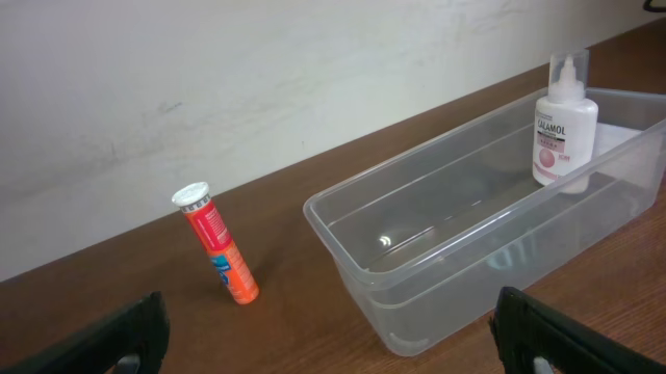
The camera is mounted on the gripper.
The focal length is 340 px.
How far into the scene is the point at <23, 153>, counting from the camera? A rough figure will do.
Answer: Looks like 49 cm.
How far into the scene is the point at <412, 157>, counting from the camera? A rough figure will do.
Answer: Looks like 32 cm.
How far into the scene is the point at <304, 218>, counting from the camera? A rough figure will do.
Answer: Looks like 47 cm.
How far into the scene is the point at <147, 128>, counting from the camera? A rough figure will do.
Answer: Looks like 53 cm.
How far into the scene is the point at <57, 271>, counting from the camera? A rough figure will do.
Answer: Looks like 53 cm.
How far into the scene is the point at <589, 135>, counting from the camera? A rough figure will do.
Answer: Looks like 32 cm.
